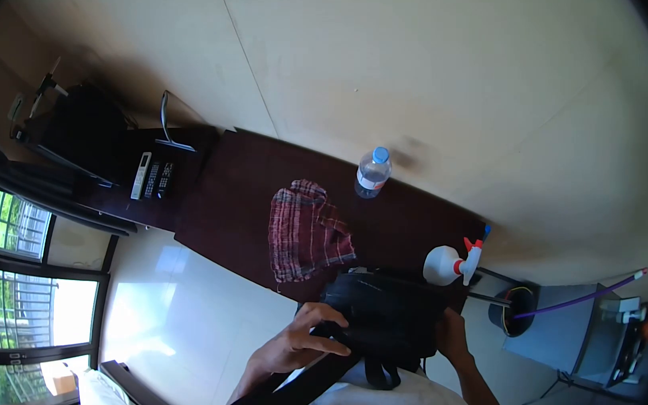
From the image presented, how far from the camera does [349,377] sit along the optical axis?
0.904ft

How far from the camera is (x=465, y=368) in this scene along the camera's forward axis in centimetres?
32.5

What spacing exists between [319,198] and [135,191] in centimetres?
70.2

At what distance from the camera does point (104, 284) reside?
4.073ft

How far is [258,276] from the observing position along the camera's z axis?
614 millimetres

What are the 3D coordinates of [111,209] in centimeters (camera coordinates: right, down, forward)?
(-87.5, 2.0, 73.6)

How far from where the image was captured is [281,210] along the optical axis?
26.18 inches

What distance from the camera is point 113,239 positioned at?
4.341ft

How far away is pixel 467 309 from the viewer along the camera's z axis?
47.28 inches

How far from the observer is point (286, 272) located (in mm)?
619

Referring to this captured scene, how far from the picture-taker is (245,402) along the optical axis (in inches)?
9.97

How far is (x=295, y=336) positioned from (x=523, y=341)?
1.701 m

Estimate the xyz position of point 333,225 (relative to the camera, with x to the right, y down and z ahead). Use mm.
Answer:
(26, 60, 629)

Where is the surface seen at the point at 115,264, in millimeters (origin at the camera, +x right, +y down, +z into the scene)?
(-1565, 462, 1314)

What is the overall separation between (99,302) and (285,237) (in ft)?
6.125

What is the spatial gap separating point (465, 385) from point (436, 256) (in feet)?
1.057
